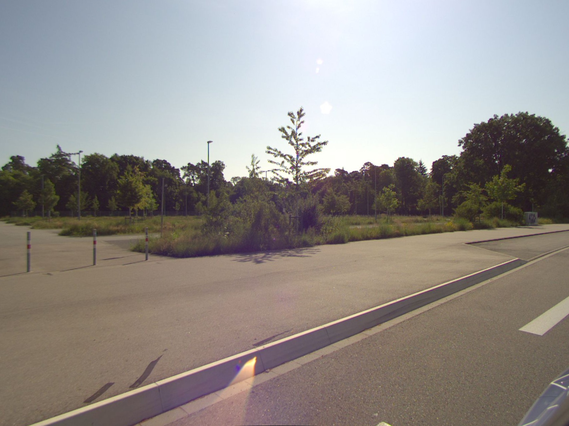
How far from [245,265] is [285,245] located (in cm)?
525

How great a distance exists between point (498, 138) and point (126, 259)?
242 ft

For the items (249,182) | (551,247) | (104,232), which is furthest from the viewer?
(249,182)

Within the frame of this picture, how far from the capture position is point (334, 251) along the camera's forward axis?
12734 mm

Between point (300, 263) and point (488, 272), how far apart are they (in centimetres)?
441

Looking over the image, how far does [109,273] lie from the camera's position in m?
8.17

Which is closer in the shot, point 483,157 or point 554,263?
point 554,263

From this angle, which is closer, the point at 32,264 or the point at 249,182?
the point at 32,264

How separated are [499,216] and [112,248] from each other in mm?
39101

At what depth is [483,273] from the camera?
7852 mm

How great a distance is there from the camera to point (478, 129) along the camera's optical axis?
6705 centimetres

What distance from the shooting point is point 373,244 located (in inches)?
611

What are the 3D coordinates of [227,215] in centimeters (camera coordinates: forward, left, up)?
(1489, 241, -11)

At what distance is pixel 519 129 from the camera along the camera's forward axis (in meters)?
65.0

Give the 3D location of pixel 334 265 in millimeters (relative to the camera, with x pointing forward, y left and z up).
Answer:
(8951, -1265, -1283)

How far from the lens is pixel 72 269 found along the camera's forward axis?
874 centimetres

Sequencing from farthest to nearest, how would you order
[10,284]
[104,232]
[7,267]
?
[104,232] → [7,267] → [10,284]

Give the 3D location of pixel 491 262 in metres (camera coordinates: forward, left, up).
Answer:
(9.23, -5.34, -1.23)

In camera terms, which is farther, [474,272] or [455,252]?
[455,252]

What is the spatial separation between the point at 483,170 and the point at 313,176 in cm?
6637

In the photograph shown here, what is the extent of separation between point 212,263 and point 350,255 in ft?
14.2

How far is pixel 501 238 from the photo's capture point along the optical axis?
18.9 metres

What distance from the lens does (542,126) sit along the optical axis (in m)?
62.6
